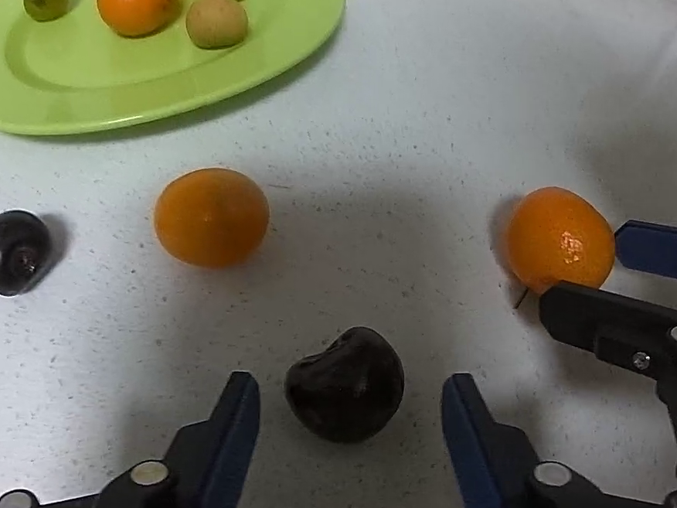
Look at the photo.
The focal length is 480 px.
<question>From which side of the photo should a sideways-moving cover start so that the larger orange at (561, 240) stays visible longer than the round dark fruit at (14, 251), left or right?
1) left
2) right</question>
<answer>1</answer>
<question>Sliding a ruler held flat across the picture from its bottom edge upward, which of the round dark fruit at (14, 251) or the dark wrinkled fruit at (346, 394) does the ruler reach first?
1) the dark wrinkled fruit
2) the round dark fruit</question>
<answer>1</answer>
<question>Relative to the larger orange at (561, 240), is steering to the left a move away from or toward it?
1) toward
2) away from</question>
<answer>2</answer>
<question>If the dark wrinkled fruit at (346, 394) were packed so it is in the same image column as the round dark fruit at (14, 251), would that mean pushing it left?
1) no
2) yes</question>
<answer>2</answer>
